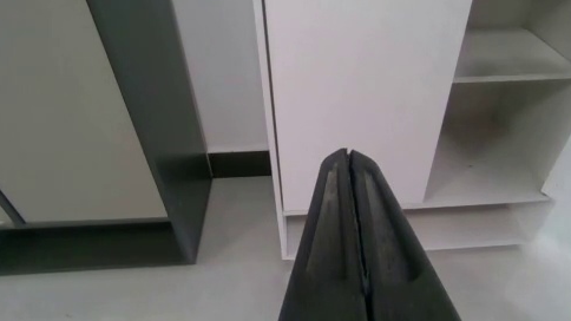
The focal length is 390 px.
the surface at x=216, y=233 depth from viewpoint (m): 0.590
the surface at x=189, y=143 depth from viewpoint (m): 0.570
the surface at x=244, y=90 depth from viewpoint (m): 0.601
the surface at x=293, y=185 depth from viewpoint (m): 0.455
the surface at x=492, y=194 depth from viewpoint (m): 0.485
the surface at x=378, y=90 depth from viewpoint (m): 0.379
